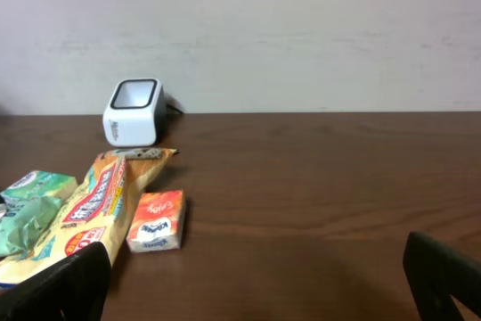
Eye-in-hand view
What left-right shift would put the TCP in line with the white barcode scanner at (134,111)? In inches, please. About 7.7 inches left, I think.
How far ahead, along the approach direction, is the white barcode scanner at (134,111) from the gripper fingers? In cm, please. Looks like 39.7 centimeters.
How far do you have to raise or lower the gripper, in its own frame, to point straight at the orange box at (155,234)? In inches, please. The gripper should go 4.7 inches down.
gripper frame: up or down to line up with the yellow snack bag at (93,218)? Move the gripper down.
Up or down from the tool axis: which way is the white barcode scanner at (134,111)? It's down.
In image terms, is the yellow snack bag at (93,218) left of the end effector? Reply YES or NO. YES
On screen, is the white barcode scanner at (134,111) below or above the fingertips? In the picture, the white barcode scanner at (134,111) is above the fingertips.
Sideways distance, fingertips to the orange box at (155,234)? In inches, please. That's 3.8 inches left.
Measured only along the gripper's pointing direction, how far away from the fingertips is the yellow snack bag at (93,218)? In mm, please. Close to 173 millimeters.
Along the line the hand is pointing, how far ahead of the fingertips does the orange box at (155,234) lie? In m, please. Still 0.161 meters.
